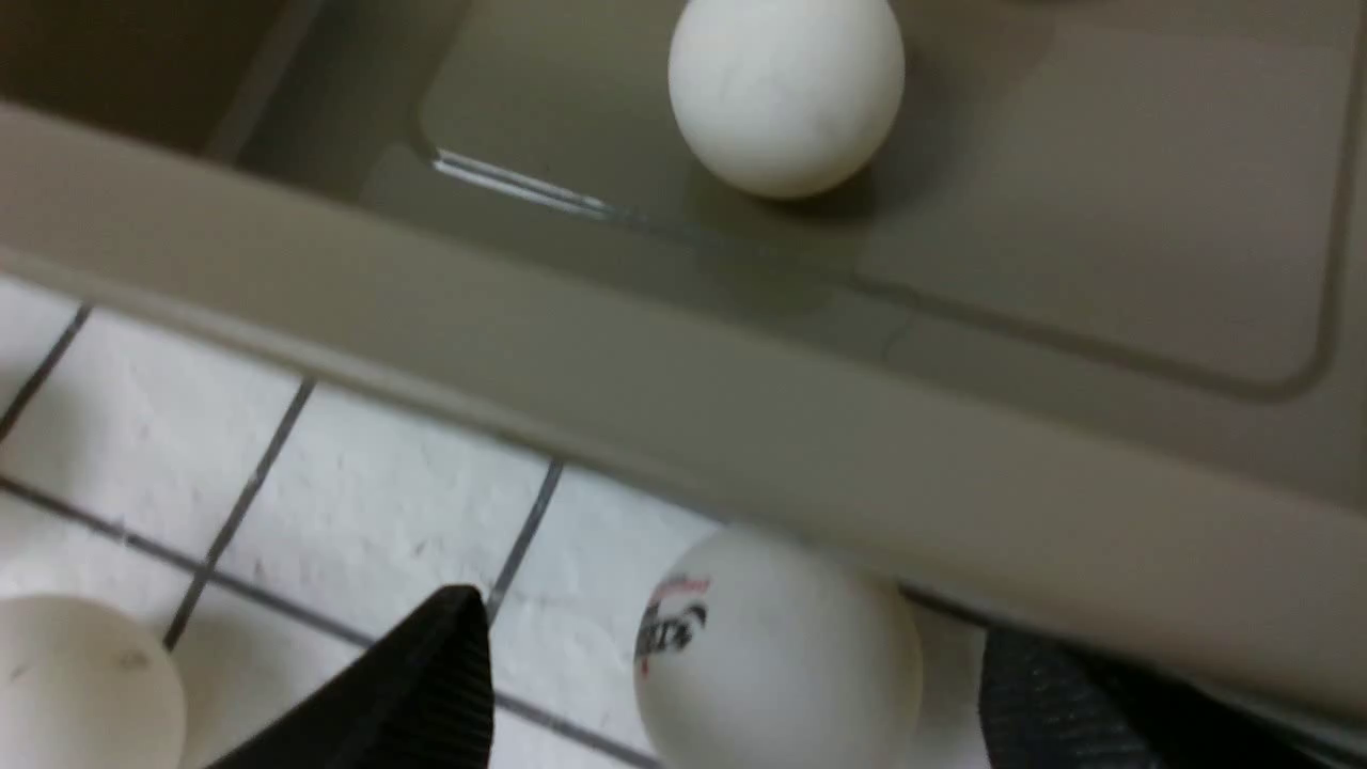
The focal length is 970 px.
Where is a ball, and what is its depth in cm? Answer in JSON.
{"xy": [775, 642], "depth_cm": 12.1}
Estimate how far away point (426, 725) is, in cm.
9.5
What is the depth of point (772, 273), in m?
0.18
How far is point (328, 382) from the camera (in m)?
0.08
